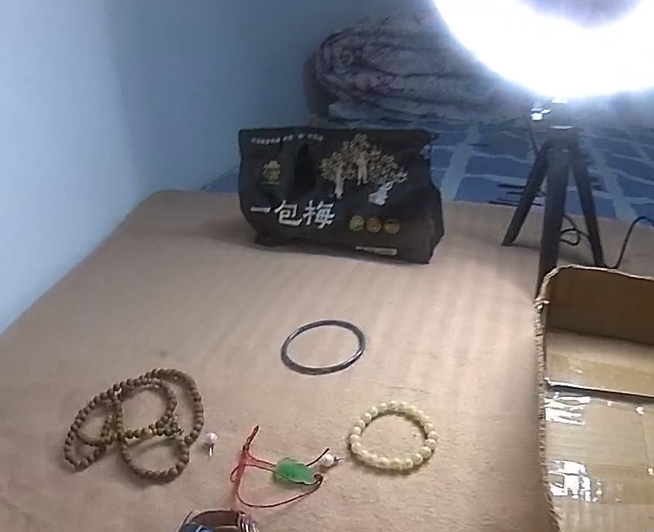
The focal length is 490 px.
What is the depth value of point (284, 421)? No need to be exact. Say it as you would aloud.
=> three hundred forty-two millimetres
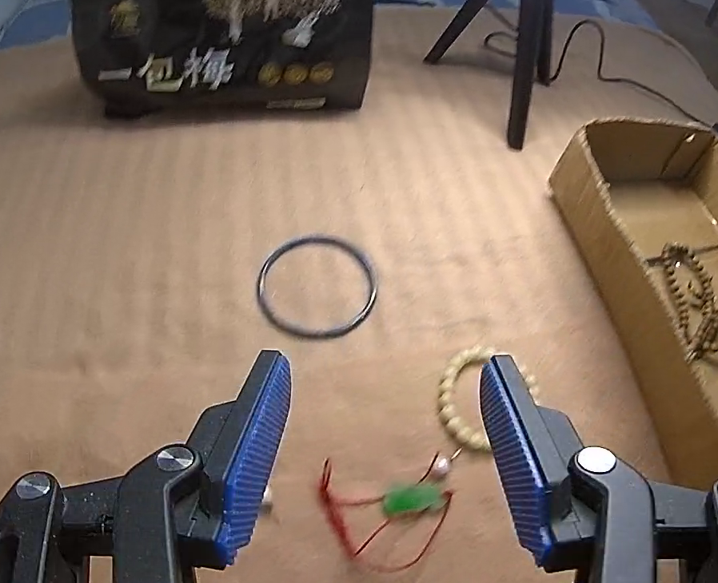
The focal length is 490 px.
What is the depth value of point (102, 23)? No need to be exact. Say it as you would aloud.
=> two hundred ninety-five millimetres
